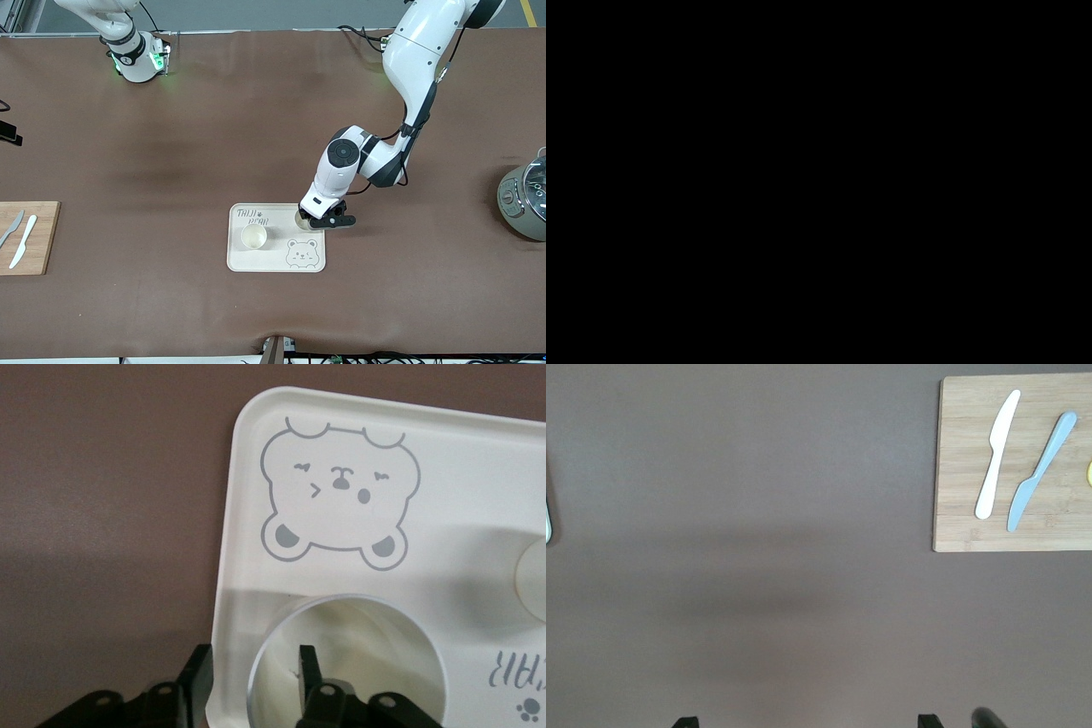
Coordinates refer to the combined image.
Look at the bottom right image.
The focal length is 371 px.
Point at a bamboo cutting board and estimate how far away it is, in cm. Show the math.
Pixel: (959, 518)
Edge pixels: (1034, 375), (1034, 550)
Size in pixels = 550 - 375 = 175 px
Real size ≈ 23.9 cm
Distance from the camera = focal length · real size / size in pixels = 371 · 23.9 / 175 = 50.7 cm
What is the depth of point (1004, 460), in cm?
51.5
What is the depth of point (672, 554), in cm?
56.8
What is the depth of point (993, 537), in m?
0.541
